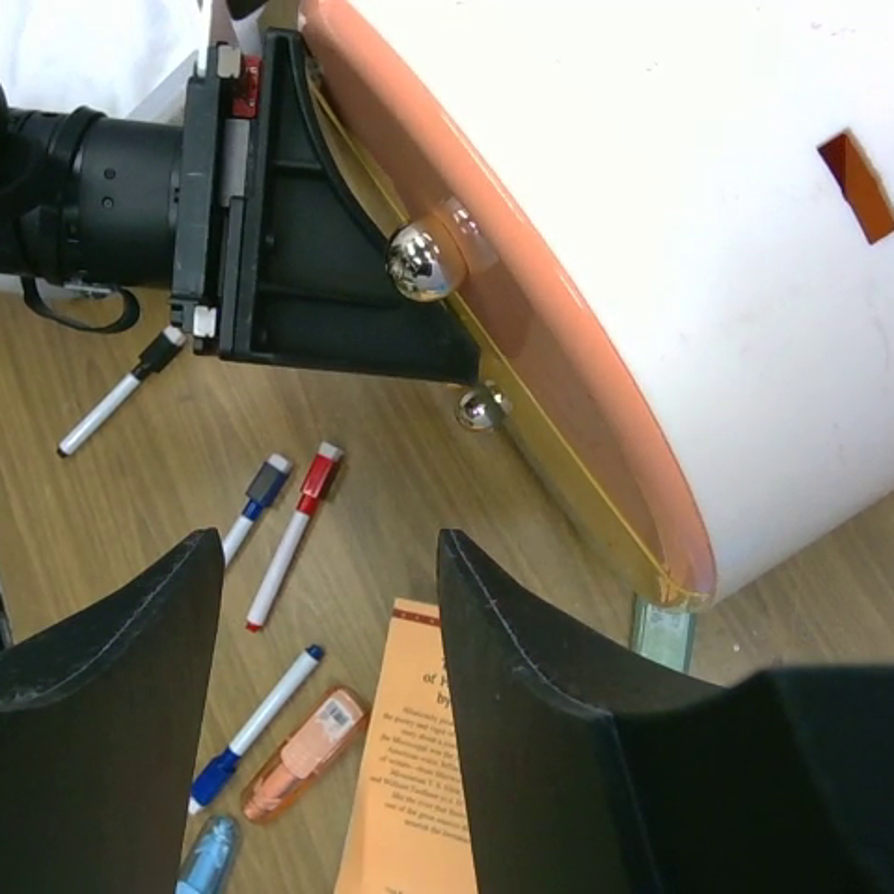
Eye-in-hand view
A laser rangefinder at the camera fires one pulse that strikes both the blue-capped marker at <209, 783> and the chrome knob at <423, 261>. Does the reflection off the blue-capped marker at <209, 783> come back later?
Yes
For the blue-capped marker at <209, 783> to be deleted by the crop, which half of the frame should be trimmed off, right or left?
Left
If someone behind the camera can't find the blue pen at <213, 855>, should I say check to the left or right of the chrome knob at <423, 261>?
Left
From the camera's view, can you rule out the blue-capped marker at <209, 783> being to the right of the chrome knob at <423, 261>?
Yes
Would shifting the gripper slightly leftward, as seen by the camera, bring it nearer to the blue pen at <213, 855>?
Yes
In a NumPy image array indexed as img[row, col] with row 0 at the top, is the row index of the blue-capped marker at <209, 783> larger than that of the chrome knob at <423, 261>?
Yes
